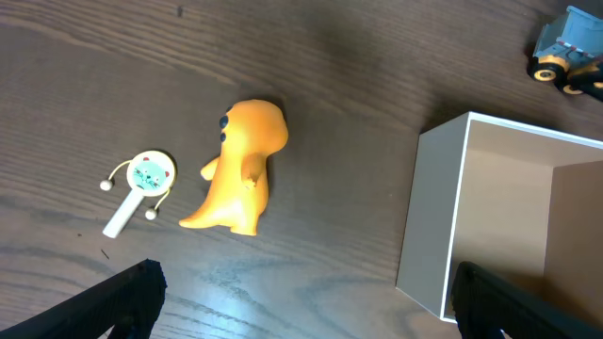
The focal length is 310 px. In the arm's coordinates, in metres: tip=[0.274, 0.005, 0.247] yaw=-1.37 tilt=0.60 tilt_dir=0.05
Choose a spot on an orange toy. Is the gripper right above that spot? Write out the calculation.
Orange toy: at (254, 136)
Spot straight below the gripper: (278, 229)
Error right in the image ≈ -0.027 m
Error up in the image ≈ 0.093 m
Image right, in the arm's axes = (cos(yaw), sin(yaw)) = (cos(-1.37), sin(-1.37)) = (0.199, -0.980)
Image up, in the arm's axes = (-sin(yaw), cos(yaw)) = (0.980, 0.199)
Move = error right × image right + error up × image up = -0.027 × (0.199, -0.980) + 0.093 × (0.980, 0.199) = (0.086, 0.045) m
New position = tip + move = (0.274, 0.005) + (0.086, 0.045) = (0.360, 0.050) m
Length of the move = √(0.086² + 0.045²) = 0.097 m
Lined up (within 0.02 m)? 0.097 ≥ 0.02, so no
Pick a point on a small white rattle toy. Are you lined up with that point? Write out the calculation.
Small white rattle toy: at (152, 169)
Spot straight below the gripper: (278, 229)
Error right in the image ≈ -0.141 m
Error up in the image ≈ 0.064 m
Image right, in the arm's axes = (cos(yaw), sin(yaw)) = (cos(-1.37), sin(-1.37)) = (0.199, -0.980)
Image up, in the arm's axes = (-sin(yaw), cos(yaw)) = (0.980, 0.199)
Move = error right × image right + error up × image up = -0.141 × (0.199, -0.980) + 0.064 × (0.980, 0.199) = (0.035, 0.151) m
New position = tip + move = (0.274, 0.005) + (0.035, 0.151) = (0.309, 0.156) m
Length of the move = √(0.035² + 0.151²) = 0.155 m
Lined up (within 0.02 m)? 0.155 ≥ 0.02, so no
